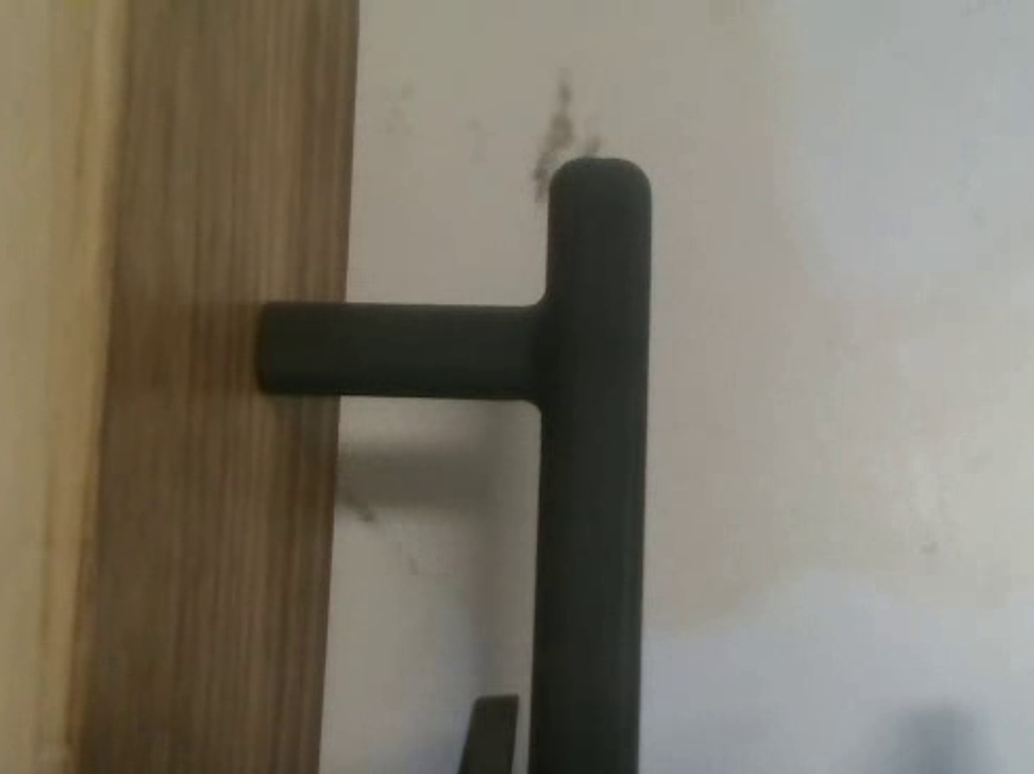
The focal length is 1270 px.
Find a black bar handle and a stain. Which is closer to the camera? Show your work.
Black bar handle: at (567, 354), depth: about 15.9 cm
Stain: at (563, 142), depth: about 25.4 cm
Depths: 15.9 < 25.4
Closer: black bar handle
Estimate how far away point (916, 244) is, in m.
0.248
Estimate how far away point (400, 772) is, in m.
0.241
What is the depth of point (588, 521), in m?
0.155
